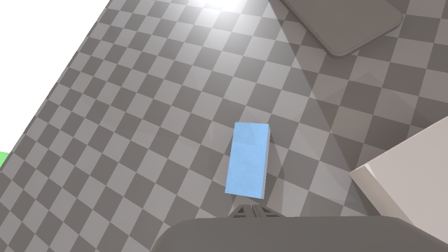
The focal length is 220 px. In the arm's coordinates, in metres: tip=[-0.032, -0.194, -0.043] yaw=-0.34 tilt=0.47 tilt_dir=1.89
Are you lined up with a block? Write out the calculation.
Block: pixel (248, 159)
Going straight down, the gripper lands at: (259, 206)
Error right in the image ≈ -0.004 m
Error up in the image ≈ 0.037 m
Image right, in the arm's axes = (cos(yaw), sin(yaw)) = (cos(-0.34), sin(-0.34)) = (0.943, -0.333)
Image up, in the arm's axes = (-sin(yaw), cos(yaw)) = (0.333, 0.943)
Move = error right × image right + error up × image up = -0.004 × (0.943, -0.333) + 0.037 × (0.333, 0.943) = (0.009, 0.036) m
Goal = tip + move = (-0.032, -0.194) + (0.009, 0.036) = (-0.023, -0.158) m
Distance to move = √(0.009² + 0.036²) = 0.037 m
Lined up (within 0.02 m)? 0.037 ≥ 0.02, so no
